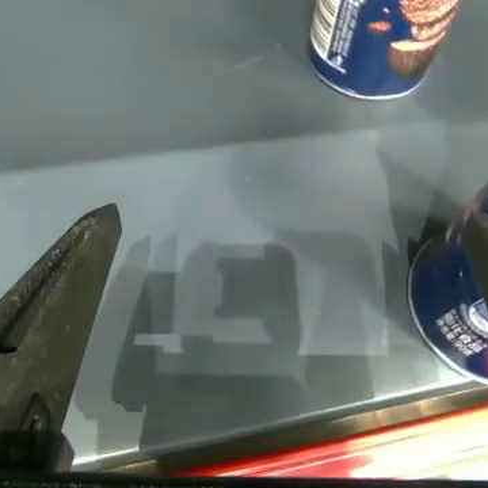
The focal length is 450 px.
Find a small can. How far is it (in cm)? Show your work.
Pixel: (374, 35)
Endpoints: (309, 50), (435, 50)
Size in pixels = 435 - 309 = 126 px
True size ≈ 6.0 cm
Depth = focal length · true size / size in pixels = 450 · 6.0 / 126 = 21.4 cm
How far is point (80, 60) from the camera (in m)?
0.230
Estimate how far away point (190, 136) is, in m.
0.211
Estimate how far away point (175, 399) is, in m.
0.157
